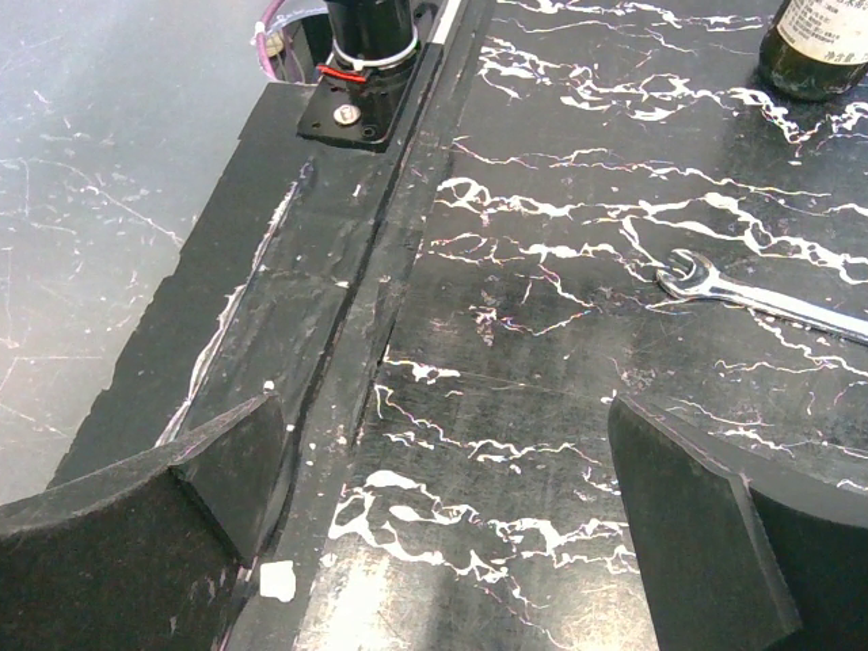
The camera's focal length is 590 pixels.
[request] Looking through the wrist camera, on which side of the gripper would you not find the wrench seen at x=693, y=281: right or left?
[reply] left
[request] In a sideways sweep starting at the far right edge of the camera view, does the gripper line up with the wine bottle seen at x=829, y=37 after or before its current spot?
[reply] before
[request] Turn this picture upside down. Is the wine bottle seen at x=829, y=37 then on the left or right of the wrench seen at x=693, y=281?
[reply] left
